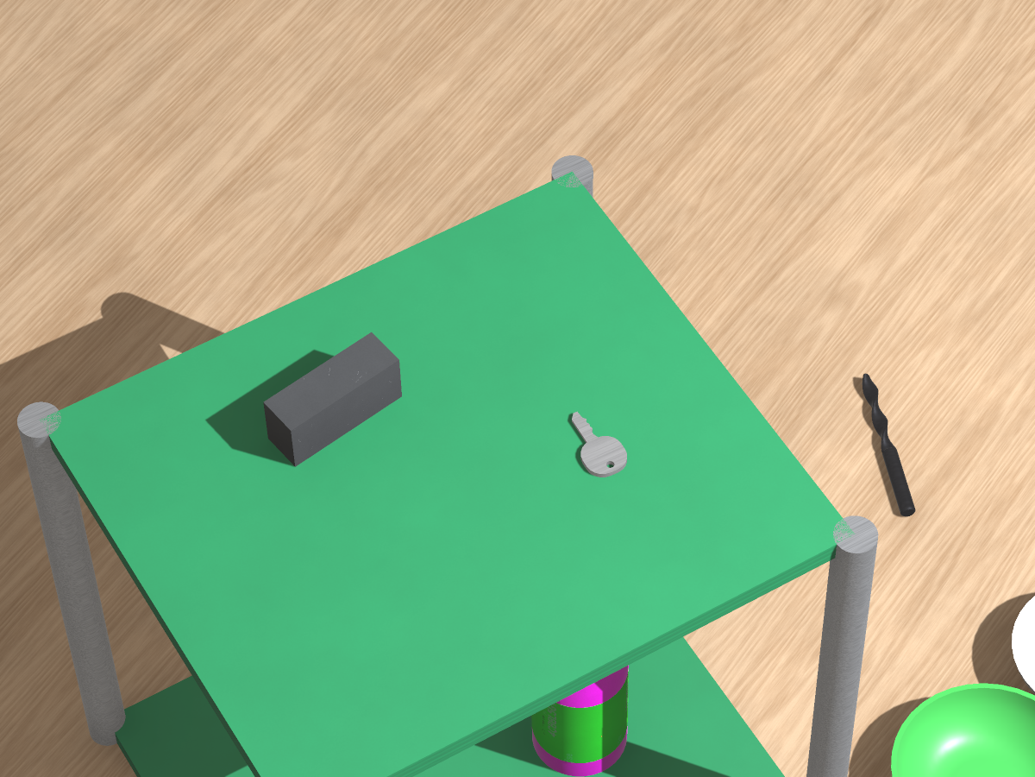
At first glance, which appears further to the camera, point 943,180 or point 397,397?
point 943,180

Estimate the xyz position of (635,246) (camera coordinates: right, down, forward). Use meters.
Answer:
(0.074, -0.089, 2.108)

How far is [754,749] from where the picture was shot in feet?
6.169

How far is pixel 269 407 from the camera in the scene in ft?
5.345

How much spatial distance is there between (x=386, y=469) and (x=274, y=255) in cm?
48.9

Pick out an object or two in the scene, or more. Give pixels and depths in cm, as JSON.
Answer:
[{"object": "key", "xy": [599, 451], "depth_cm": 164.5}]

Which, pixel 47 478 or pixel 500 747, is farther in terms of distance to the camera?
pixel 500 747

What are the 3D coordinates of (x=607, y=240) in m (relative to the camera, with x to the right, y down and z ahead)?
(0.046, -0.076, 1.725)

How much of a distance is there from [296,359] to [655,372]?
0.180m

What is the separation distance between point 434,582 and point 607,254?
0.708 ft

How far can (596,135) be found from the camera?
2162 millimetres

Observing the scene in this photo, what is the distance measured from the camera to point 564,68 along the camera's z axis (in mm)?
2196

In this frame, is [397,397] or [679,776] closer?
[397,397]

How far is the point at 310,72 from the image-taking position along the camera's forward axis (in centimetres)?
219.7

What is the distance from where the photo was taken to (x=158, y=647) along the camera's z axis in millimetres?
1940

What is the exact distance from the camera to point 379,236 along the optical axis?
2116mm

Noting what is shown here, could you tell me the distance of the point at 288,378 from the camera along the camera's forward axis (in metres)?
1.677

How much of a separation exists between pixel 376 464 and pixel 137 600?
35.9cm
